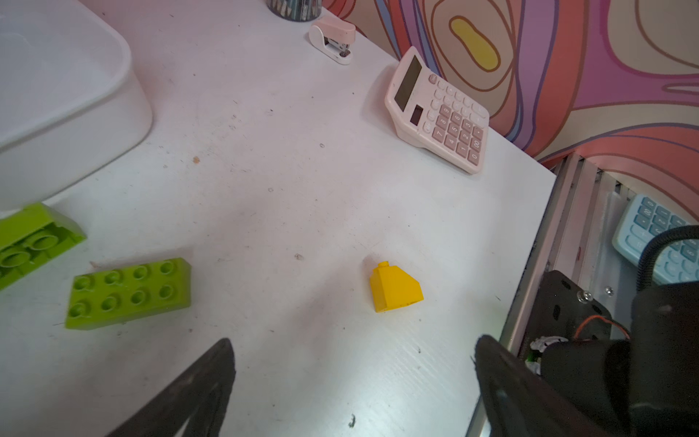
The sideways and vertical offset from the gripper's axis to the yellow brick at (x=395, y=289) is 3.6 cm to the right and 4.6 cm down.
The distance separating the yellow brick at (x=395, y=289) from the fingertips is 10.3 cm.
